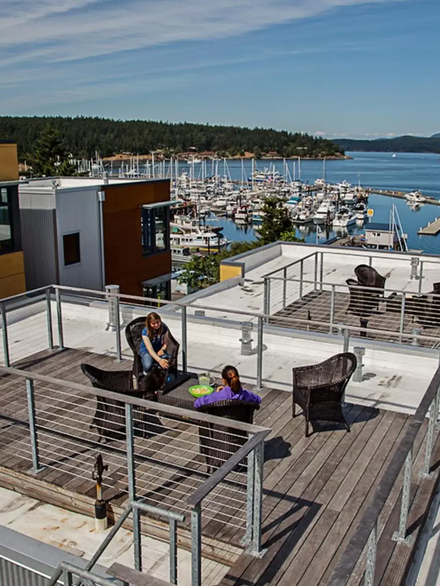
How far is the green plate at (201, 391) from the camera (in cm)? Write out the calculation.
Opposite edges: (189, 393), (211, 386)
True size ≈ 26.1 cm
Size in the image = √((211 - 189)² + (393 - 386)²) = 23 px
Focal length ≈ 630 px
Depth = focal length × true size / size in the image = 630 × 26.1 / 23 = 714.9 cm
